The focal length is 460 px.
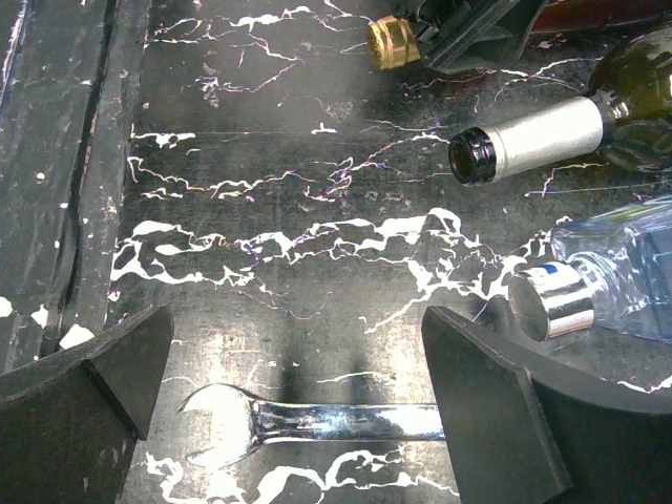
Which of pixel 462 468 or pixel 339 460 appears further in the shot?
pixel 339 460

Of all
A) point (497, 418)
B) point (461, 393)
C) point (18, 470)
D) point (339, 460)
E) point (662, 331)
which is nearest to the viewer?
point (18, 470)

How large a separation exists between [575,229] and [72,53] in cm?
35.6

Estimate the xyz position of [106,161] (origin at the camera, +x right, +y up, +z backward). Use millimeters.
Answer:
(-160, 63, -304)

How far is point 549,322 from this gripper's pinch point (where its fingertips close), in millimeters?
120

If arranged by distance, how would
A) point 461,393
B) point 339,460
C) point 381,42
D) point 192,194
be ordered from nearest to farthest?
point 461,393
point 339,460
point 381,42
point 192,194

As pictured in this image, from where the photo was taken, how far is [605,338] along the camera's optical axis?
0.265 m

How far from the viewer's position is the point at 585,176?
0.966 ft

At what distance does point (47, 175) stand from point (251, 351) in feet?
0.617

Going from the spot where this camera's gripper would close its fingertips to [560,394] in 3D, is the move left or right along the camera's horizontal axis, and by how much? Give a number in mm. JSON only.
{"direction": "right", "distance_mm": 50}

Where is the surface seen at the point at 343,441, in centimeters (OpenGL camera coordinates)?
(0.4, -10.3, -24.7)

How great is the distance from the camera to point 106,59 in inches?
12.86

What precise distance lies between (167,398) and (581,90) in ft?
1.069

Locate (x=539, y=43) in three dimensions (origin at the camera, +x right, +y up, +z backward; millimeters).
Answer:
(138, 143, -323)

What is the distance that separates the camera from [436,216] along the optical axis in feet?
0.937

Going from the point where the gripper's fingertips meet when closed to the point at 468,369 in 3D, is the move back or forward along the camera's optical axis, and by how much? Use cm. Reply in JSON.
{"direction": "back", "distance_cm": 3.7}

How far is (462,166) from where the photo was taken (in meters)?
0.234

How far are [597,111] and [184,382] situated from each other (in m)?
0.260

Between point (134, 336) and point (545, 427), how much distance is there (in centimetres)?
9.4

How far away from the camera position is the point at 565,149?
0.765 feet

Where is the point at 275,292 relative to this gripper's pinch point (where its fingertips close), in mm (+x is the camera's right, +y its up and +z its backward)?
(-23, -4, -122)

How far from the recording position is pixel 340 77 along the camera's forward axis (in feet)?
1.032

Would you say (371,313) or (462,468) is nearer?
(462,468)

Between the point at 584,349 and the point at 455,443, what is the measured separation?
178 mm

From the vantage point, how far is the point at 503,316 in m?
0.268

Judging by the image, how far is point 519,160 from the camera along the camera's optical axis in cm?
22.7

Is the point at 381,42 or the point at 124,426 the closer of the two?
the point at 124,426
